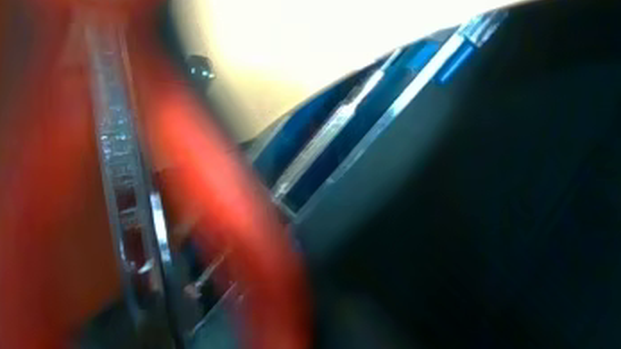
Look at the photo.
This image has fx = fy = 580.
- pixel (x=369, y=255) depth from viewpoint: 15.6 cm
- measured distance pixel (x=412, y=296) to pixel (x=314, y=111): 5.4 cm
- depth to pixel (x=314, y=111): 14.8 cm
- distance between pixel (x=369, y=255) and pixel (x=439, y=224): 1.9 cm
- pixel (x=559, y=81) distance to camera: 14.3 cm
